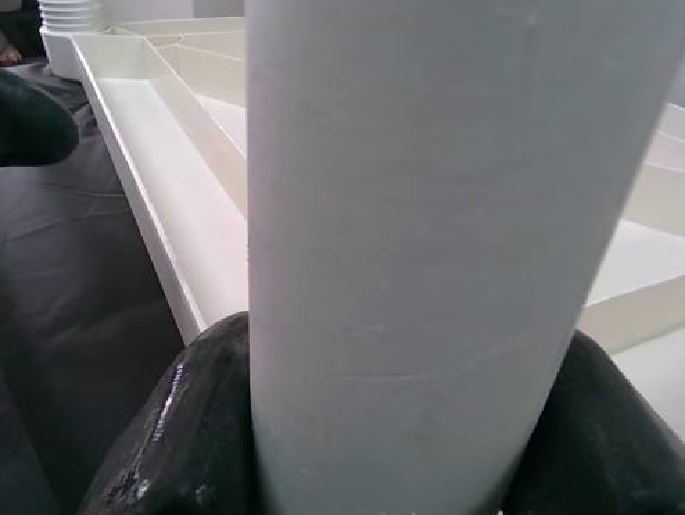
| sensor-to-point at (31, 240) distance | 26.6 centimetres. |
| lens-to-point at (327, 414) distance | 5.8 centimetres. |
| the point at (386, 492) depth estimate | 6.1 centimetres. |
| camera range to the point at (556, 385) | 6.5 centimetres. |
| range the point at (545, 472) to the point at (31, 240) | 26.9 centimetres. |
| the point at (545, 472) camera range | 6.4 centimetres. |
